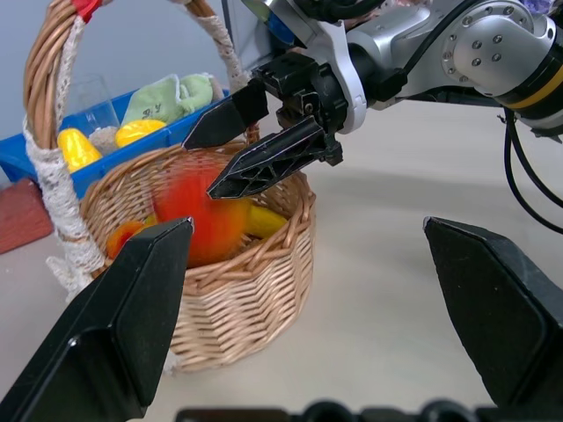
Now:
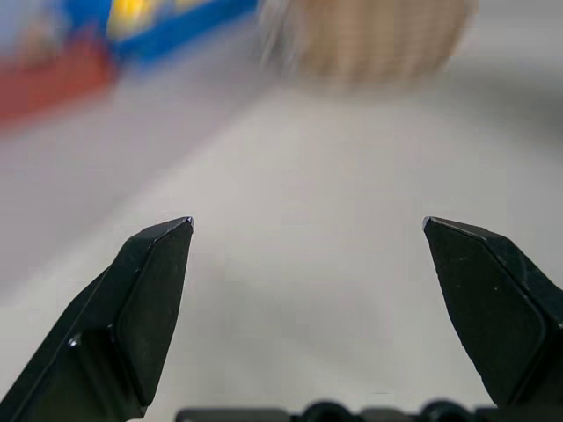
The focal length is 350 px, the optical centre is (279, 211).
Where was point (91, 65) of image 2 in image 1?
[26, 213]
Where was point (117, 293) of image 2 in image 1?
on the gripper
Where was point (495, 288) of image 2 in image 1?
on the gripper
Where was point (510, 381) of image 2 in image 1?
on the gripper
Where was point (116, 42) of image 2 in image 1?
hidden
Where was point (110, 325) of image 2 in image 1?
on the gripper
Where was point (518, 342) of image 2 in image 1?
on the gripper
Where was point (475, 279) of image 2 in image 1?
on the gripper
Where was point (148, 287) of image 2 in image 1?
on the gripper
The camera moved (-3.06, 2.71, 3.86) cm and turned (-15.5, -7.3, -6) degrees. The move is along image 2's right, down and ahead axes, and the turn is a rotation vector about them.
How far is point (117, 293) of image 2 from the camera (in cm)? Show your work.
Match in image 1: it moves with the camera, so can't triangulate
Depth: about 6.4 cm
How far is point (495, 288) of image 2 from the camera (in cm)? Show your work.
Match in image 1: it moves with the camera, so can't triangulate
Depth: about 7.2 cm
